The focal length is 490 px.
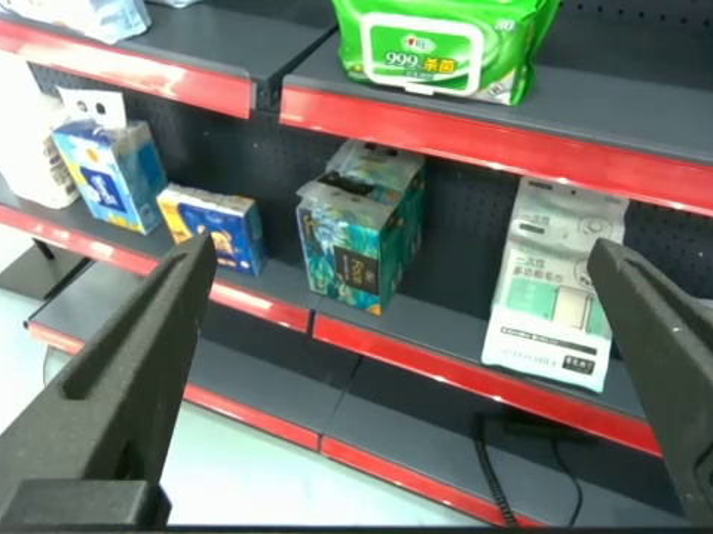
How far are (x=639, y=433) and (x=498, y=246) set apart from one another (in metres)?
0.382

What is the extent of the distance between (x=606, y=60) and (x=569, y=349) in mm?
394

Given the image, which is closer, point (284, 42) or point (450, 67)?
point (450, 67)

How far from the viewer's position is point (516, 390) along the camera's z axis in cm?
72.4

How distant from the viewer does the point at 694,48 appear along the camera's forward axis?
22.08 inches

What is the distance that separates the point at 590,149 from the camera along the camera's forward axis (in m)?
0.435

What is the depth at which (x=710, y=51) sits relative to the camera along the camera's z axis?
1.815ft

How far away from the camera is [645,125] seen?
443 millimetres

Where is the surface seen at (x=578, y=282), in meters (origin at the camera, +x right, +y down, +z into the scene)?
(0.337, 0.024, 0.739)

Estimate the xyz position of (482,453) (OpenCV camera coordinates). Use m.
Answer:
(0.264, 0.394, 1.023)

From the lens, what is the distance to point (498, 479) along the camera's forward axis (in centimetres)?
100.5

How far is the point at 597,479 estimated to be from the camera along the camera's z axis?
0.995 m

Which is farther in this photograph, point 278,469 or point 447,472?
point 278,469

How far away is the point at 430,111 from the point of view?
48.5 cm

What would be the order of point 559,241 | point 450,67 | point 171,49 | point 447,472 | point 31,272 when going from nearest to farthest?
point 450,67, point 171,49, point 559,241, point 447,472, point 31,272

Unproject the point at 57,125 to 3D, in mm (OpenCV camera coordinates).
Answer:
(-632, -299, 1051)

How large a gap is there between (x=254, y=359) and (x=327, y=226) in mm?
667

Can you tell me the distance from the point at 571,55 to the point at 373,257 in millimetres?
364

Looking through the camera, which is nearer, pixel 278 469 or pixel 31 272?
pixel 278 469

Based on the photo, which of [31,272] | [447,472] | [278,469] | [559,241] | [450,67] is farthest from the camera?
[31,272]

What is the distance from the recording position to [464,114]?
0.473m

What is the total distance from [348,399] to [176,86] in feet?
2.649

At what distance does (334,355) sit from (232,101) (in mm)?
814
